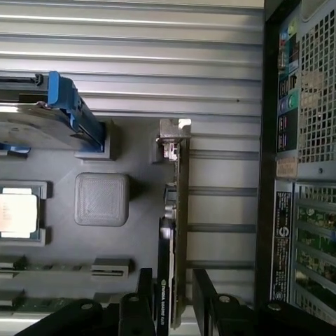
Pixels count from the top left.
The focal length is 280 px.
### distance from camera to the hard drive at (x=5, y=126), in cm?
17.3 centimetres

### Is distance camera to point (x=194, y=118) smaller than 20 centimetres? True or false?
False

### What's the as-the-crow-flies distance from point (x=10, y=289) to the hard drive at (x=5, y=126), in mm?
189 millimetres

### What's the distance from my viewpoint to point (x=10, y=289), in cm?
26.9 centimetres

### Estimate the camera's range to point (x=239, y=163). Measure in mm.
305 millimetres

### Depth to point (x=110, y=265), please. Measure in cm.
26.1 centimetres

